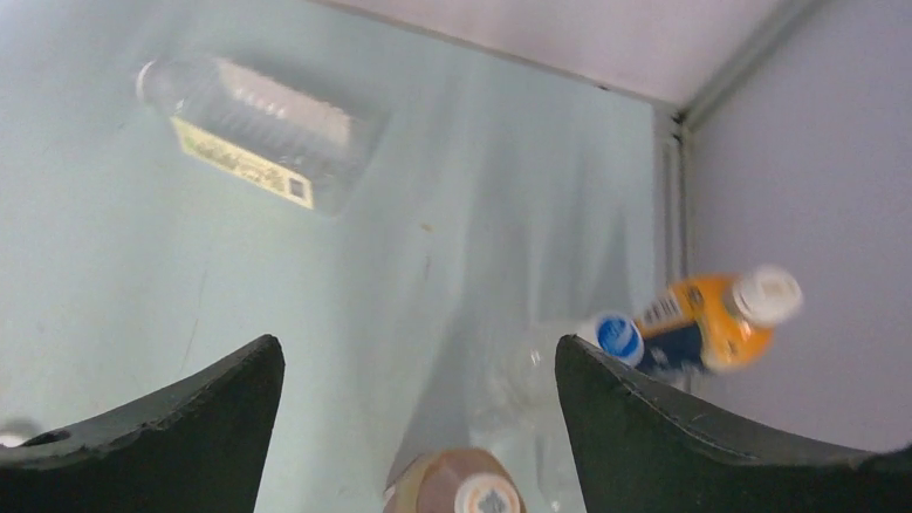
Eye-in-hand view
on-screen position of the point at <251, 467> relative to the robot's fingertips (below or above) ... below
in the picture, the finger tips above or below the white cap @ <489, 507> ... above
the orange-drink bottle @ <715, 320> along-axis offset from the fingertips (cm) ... 10
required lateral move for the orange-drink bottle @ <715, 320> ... right
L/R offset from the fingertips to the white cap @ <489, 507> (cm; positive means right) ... 4
